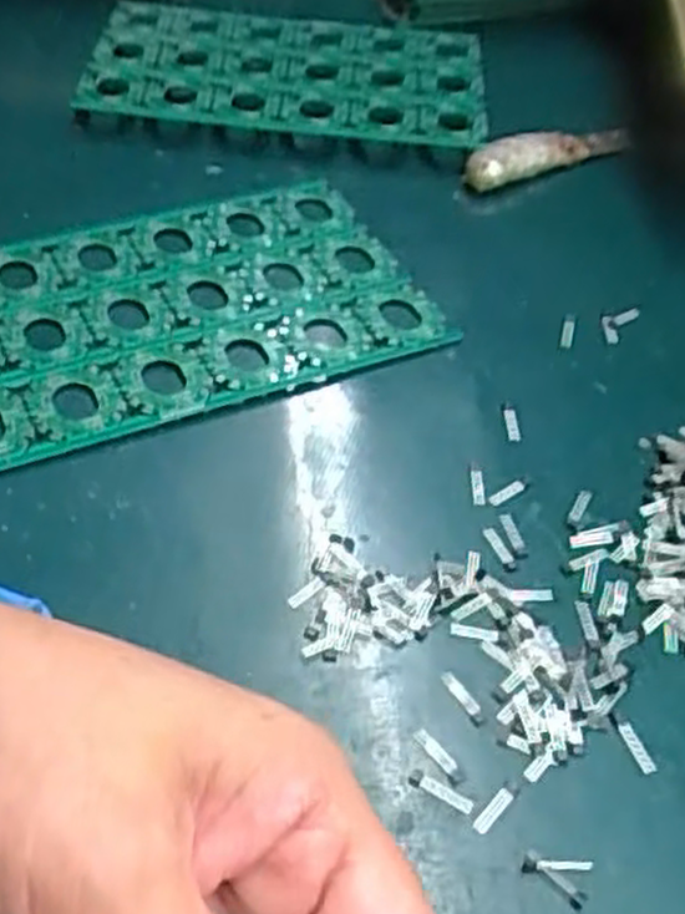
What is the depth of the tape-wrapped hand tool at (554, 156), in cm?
49.0
